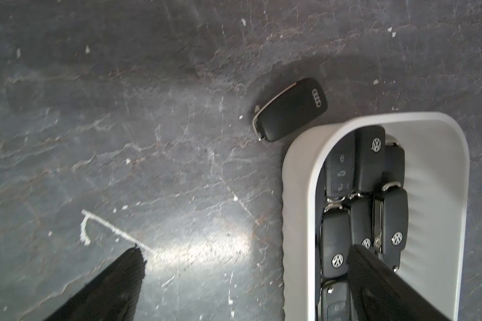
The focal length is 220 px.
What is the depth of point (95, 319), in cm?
6.6
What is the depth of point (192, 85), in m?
0.178
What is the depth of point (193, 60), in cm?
17.7
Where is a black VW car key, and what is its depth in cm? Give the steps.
Position in the image: (390, 203)
Endpoints: (373, 226), (407, 226)
Span in the image = 407 - 373 = 34 px
Physical span ≈ 3.5 cm
Distance = focal length × physical span / span in the image = 220 × 3.5 / 34 = 22.6 cm
